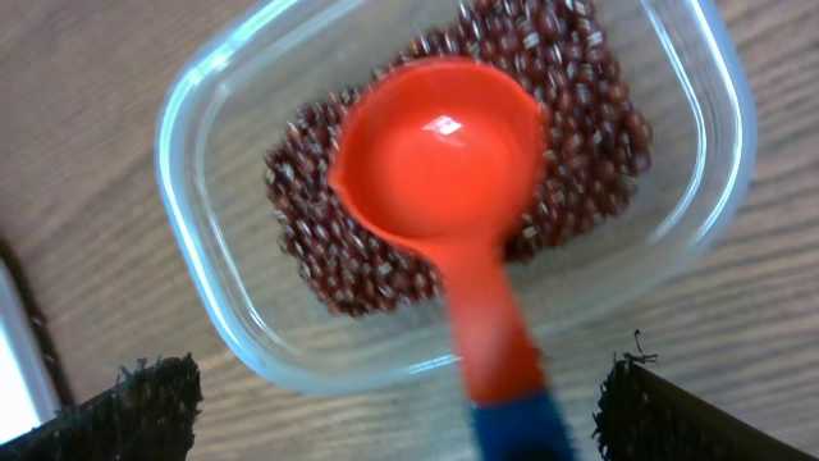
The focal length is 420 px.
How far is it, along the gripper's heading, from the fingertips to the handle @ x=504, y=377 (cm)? 0.6 centimetres
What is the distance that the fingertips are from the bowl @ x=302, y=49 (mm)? 167 millimetres
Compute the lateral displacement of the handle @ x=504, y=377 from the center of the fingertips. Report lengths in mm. right: 24 millimetres
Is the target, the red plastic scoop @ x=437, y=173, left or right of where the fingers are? right
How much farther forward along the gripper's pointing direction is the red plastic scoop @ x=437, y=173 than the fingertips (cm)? 7.3 centimetres
